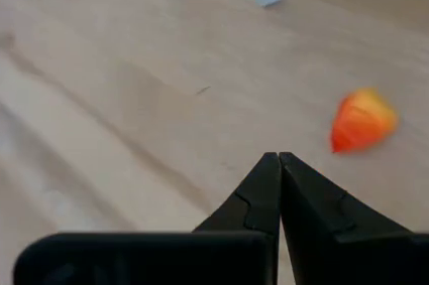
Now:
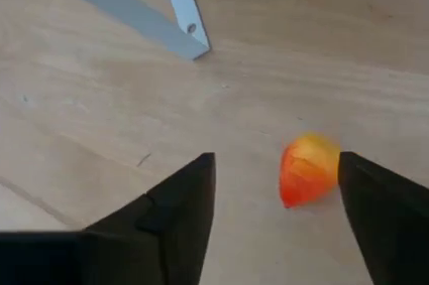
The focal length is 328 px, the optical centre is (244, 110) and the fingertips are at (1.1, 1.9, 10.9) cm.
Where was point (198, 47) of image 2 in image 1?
out of view
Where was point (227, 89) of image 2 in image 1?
[294, 38]
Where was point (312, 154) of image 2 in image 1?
[370, 106]
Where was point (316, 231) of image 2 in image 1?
[357, 176]
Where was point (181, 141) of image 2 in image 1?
[240, 79]
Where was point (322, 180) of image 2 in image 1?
[374, 131]
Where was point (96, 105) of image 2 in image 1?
[164, 35]
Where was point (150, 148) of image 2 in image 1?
[210, 82]
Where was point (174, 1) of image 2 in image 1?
out of view
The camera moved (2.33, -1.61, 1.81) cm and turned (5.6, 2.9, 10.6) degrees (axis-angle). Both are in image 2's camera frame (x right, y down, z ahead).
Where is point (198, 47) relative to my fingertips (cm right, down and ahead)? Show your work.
Match in image 1: out of view, so can't triangulate
Depth ≈ 19.2 cm
Right of the camera = (x - centre x) * depth / focal length = (198 - 244) * 19.2 / 328 = -2.7 cm
Down from the camera = (y - centre y) * depth / focal length = (47 - 110) * 19.2 / 328 = -3.7 cm
Offset = (right, down, depth) - fingertips = (-2.7, -3.7, 19.2) - (1.1, 1.9, 10.9) = (-3.8, -5.6, 8.3) cm
Between the fingers? no
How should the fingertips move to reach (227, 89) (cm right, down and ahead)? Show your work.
Match in image 1: (294, 38)
Lens distortion: small
Without the rotation = (294, 38) rotated by (-5.6, -2.9, -10.6) degrees = (266, 65)
Shift in x = 266 - 227 = 39 px
Pixels from centre = 266 - 244 = 22 px
Depth = (focal length * move right - pixels from centre * move ahead) / shift = (328 * 2.33 - 22 * 1.81) / 39 = (764.24 - 39.82) / 39 = 724.42 / 39 = 18.6 cm
Right of the camera = (x - centre x) * depth / focal length = (227 - 244) * 18.6 / 328 = -1.0 cm
Down from the camera = (y - centre y) * depth / focal length = (89 - 110) * 18.6 / 328 = -1.2 cm
Offset = (right, down, depth) - fingertips = (-1.0, -1.2, 18.6) - (1.1, 1.9, 10.9) = (-2.1, -3.1, 7.7) cm
Between the fingers? no
